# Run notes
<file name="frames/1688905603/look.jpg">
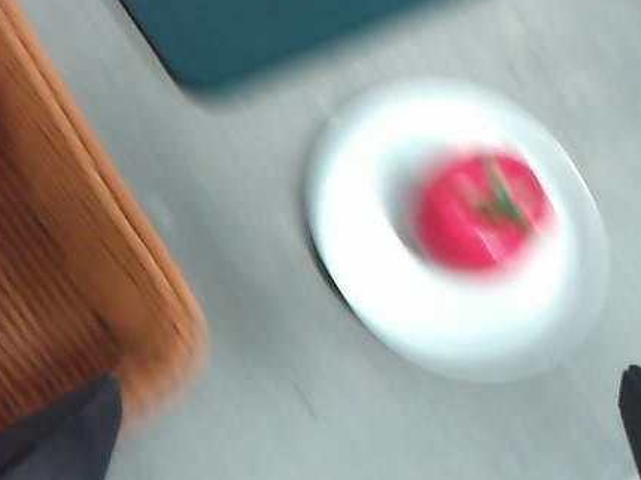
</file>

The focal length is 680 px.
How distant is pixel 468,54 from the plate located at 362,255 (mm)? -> 182 mm.
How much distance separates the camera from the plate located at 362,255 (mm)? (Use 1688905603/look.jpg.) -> 403 mm.
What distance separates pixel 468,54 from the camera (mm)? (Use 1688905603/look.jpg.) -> 479 mm.
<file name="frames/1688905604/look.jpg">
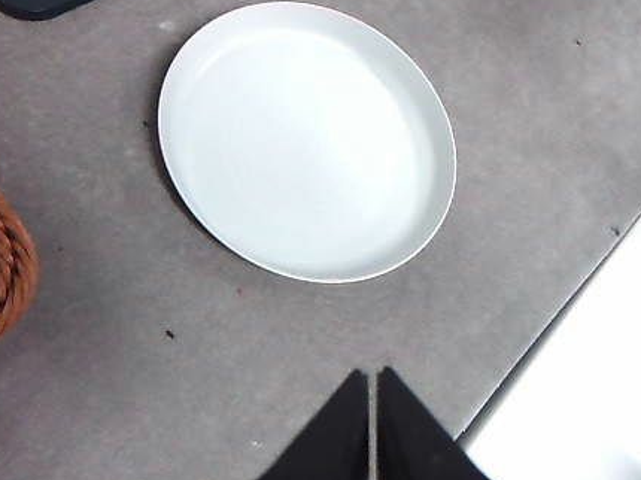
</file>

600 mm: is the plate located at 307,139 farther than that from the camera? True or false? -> False.
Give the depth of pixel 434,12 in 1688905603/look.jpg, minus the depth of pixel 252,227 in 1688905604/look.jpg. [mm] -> 91 mm.
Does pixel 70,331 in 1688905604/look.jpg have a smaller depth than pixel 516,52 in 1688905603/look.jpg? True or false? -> True.
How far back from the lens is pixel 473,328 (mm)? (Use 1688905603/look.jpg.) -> 400 mm.
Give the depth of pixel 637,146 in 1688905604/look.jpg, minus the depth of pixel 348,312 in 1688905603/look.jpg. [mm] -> 127 mm.
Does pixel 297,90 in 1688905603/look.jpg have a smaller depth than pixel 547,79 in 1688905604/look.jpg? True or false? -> True.
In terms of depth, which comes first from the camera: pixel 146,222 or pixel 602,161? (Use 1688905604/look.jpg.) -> Pixel 146,222.
